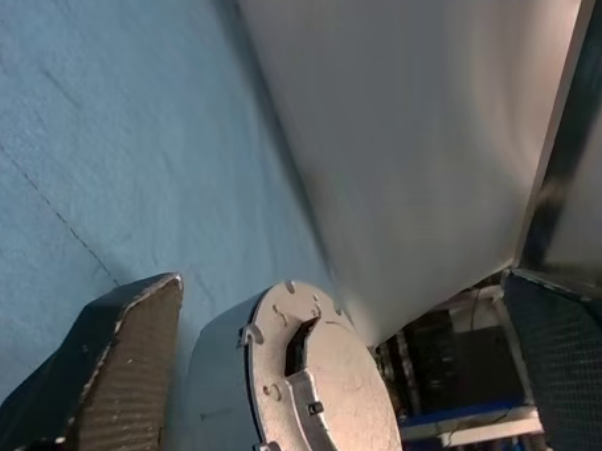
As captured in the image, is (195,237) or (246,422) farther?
(195,237)

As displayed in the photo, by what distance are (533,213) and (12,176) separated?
89.7 cm

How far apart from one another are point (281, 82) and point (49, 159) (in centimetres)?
44.7

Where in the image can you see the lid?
(334,402)

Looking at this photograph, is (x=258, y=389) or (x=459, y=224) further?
(x=459, y=224)

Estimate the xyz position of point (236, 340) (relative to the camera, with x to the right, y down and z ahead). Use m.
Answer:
(-0.022, 0.039, 0.175)

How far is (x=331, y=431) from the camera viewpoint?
16.6 centimetres

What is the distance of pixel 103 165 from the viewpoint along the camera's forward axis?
217 mm

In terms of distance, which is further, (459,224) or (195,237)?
(459,224)

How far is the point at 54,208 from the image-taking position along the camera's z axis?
0.576ft

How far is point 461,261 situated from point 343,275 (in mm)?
221

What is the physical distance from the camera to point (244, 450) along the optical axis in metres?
0.151

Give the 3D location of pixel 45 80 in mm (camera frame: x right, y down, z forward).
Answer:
(-92, -53, 188)

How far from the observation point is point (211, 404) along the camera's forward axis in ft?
0.535

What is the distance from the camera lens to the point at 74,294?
0.176 m

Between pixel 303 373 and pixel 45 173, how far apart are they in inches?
4.31

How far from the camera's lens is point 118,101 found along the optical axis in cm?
24.7

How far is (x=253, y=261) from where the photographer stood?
0.430 meters
